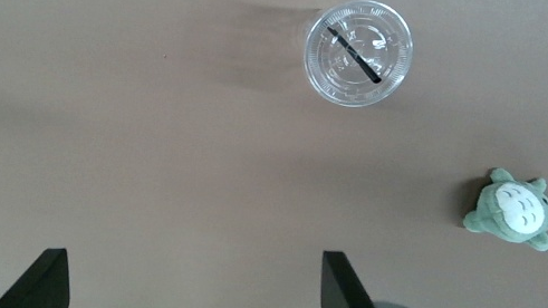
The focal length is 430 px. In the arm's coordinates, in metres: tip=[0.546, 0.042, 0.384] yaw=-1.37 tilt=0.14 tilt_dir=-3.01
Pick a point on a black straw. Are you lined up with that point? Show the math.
Black straw: at (357, 58)
Going straight down, the gripper lands at: (219, 73)
Offset right in the image ~ 0.125 m
Offset up in the image ~ 0.041 m
Image right, in the arm's axes = (cos(yaw), sin(yaw)) = (cos(-1.37), sin(-1.37)) = (0.199, -0.980)
Image up, in the arm's axes = (-sin(yaw), cos(yaw)) = (0.980, 0.199)
Move = offset right * image right + offset up * image up = 0.125 * (0.199, -0.980) + 0.041 * (0.980, 0.199) = (0.065, -0.114) m
Target = tip + move = (0.546, 0.042) + (0.065, -0.114) = (0.611, -0.072) m
Length of the move = sqrt(0.065**2 + (-0.114)**2) = 0.131 m
Lined up (within 0.02 m)? 0.131 >= 0.02, so no
